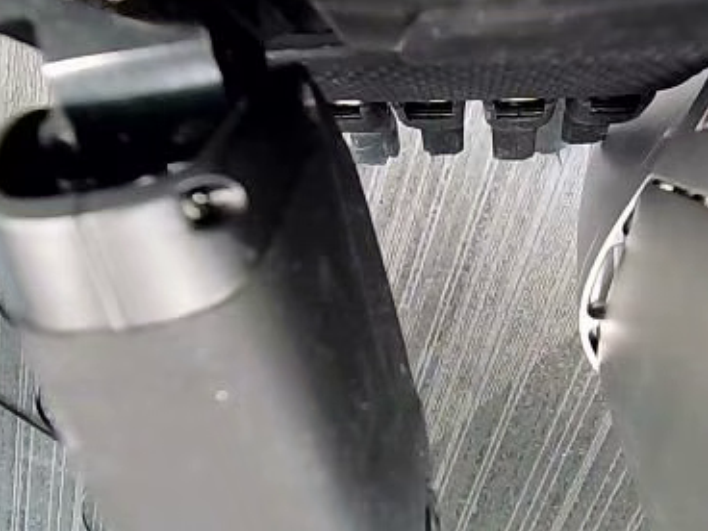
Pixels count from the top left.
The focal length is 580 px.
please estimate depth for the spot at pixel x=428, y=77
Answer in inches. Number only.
3.4
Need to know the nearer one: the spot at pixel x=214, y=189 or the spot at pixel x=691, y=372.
spot at pixel x=214, y=189
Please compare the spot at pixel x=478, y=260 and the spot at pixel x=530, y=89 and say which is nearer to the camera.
spot at pixel x=530, y=89
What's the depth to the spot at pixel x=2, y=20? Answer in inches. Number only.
2.1
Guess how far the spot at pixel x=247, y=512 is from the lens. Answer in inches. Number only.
2.1
